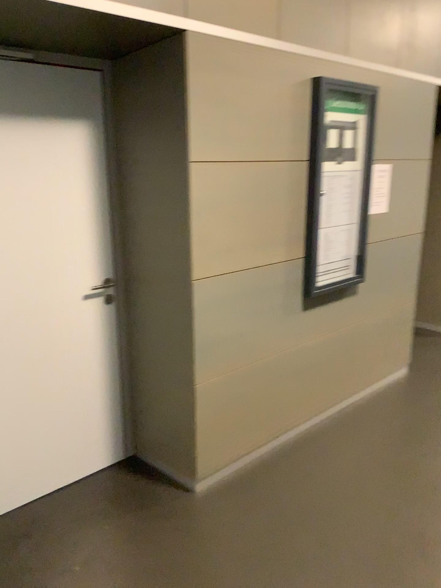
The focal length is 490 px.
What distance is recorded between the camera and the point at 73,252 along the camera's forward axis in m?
2.30

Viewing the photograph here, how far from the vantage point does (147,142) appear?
7.38ft

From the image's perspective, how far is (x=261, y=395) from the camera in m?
2.67

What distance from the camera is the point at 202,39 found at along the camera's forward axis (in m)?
1.98

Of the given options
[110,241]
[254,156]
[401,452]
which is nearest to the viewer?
[254,156]

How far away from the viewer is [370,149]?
2.76 m

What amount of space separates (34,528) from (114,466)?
1.76ft

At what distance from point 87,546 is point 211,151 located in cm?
176

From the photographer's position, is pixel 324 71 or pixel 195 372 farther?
pixel 324 71

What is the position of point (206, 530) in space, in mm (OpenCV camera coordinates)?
(-57, 1075, 2166)

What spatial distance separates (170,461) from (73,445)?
49 cm

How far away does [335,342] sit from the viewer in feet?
9.87

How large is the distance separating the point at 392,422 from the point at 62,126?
253cm

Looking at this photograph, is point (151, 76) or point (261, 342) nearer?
point (151, 76)

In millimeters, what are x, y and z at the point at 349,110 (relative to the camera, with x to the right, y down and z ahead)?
(703, -962, 2658)

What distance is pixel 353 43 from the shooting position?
8.93 ft

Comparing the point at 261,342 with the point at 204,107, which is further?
the point at 261,342

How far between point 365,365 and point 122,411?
65.8 inches

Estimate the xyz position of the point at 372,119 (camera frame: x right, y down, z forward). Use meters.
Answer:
(0.86, -0.95, 2.76)

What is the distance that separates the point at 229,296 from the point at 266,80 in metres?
1.02

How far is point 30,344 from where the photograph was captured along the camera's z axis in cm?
224

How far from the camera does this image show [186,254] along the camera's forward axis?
2.19 meters

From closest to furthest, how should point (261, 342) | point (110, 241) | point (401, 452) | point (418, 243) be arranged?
point (110, 241)
point (261, 342)
point (401, 452)
point (418, 243)
